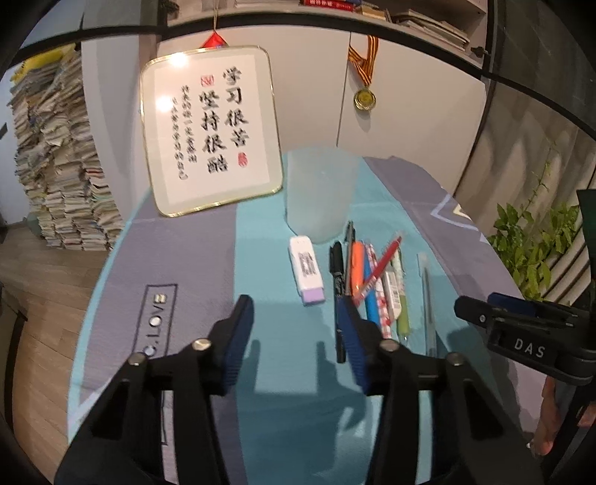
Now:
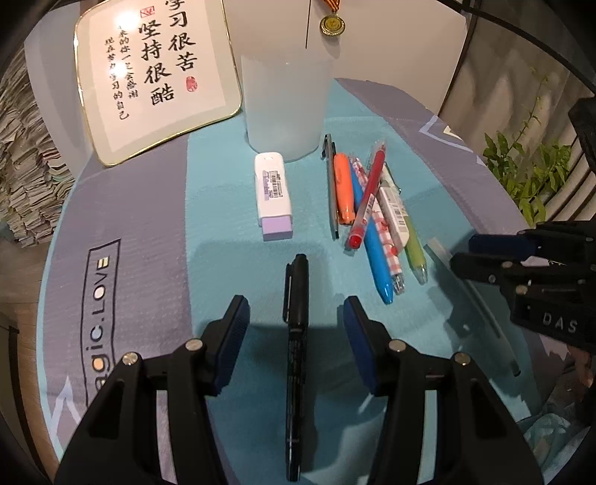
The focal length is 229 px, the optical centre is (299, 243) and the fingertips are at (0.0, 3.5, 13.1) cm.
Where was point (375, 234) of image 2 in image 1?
[375, 308]
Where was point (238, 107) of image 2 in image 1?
[280, 184]
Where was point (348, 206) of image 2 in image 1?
[357, 285]
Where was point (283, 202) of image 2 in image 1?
[317, 278]
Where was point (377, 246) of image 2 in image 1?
[375, 318]
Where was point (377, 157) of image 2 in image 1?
[390, 248]
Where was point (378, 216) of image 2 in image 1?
[380, 294]
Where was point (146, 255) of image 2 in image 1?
[200, 301]
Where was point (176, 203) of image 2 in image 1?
[227, 266]
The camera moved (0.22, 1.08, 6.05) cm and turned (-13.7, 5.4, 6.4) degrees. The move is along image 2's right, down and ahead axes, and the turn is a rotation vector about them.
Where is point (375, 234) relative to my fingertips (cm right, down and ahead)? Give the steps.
Same point in image 1: (375, 308)
Lens distortion: too large to triangulate
Estimated depth ≈ 15.7 cm
Right of the camera ≈ 5.4 cm
Down from the camera ≈ -0.7 cm
Offset = (right, down, depth) - fingertips = (5.4, -0.7, 15.7) - (0.0, 3.5, 13.1) = (5.4, -4.2, 2.6) cm
If I closed now, would that point be between the fingertips? no
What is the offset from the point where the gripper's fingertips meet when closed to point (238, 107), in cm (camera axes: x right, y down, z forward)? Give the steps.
Same point in image 1: (280, 184)
Lens distortion: too large to triangulate
Estimated depth ≈ 24.0 cm
Right of the camera ≈ -7.5 cm
Down from the camera ≈ -16.9 cm
Offset = (right, down, depth) - fingertips = (-7.5, -16.9, 24.0) - (0.0, 3.5, 13.1) = (-7.5, -20.4, 10.9) cm
If I closed now, would that point be between the fingertips? no
